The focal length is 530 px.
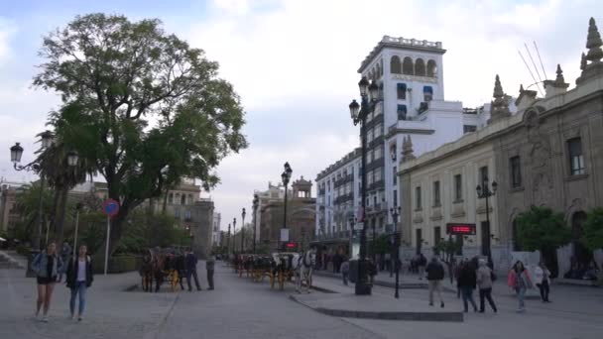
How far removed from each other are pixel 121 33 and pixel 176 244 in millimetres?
35998

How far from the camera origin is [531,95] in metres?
37.5

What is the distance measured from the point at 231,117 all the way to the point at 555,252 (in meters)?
21.7

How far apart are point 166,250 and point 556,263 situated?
25323mm

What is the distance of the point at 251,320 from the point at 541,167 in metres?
28.8

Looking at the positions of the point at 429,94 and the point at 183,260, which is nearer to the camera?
the point at 183,260

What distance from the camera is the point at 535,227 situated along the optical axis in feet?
96.3

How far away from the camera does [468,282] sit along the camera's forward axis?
50.7ft

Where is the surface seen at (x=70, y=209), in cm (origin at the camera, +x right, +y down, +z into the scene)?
(-2742, 478, 6309)

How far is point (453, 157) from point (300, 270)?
29.0m

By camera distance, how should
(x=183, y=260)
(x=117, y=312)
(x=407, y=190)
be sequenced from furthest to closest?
(x=407, y=190) > (x=183, y=260) > (x=117, y=312)

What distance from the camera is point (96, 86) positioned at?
30969mm

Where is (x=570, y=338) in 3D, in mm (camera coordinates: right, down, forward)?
(5213, 3274, 10273)

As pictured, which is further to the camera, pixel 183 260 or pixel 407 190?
pixel 407 190

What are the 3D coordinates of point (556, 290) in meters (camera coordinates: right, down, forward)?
(11.88, 5.65, 24.69)

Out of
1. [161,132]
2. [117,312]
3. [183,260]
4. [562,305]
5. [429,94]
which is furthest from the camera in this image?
[429,94]

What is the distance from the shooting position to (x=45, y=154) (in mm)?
36250

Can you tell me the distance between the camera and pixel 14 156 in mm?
20953

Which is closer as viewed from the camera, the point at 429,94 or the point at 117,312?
the point at 117,312

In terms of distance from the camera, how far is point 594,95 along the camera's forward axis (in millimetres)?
29984

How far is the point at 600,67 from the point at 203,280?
1028 inches

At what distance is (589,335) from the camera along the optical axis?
35.3ft

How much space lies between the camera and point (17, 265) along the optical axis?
1406 inches
